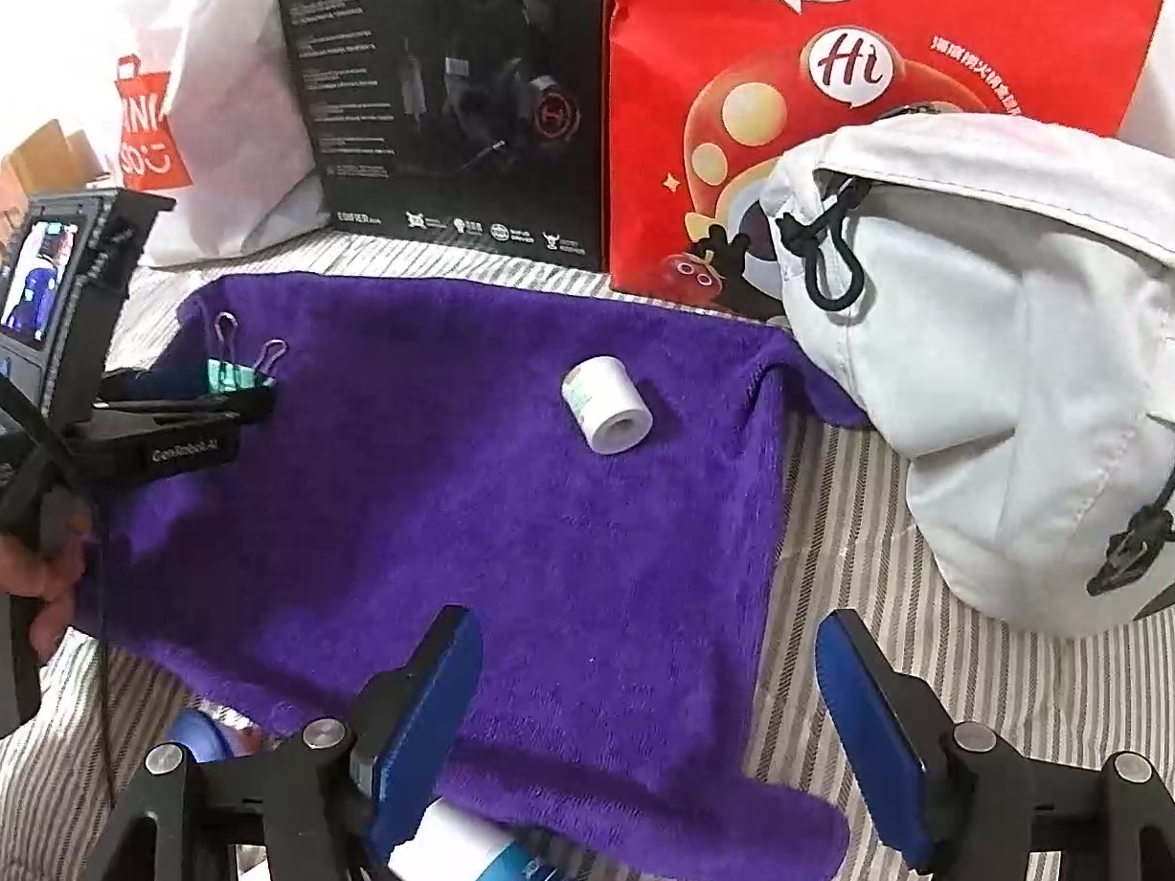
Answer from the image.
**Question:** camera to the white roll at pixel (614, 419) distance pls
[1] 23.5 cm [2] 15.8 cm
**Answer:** 1

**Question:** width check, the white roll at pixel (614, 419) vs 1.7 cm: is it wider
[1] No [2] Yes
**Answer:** 2

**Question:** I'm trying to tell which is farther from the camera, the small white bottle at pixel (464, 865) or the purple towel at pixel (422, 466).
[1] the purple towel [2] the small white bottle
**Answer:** 1

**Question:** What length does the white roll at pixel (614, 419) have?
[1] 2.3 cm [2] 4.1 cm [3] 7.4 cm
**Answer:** 2

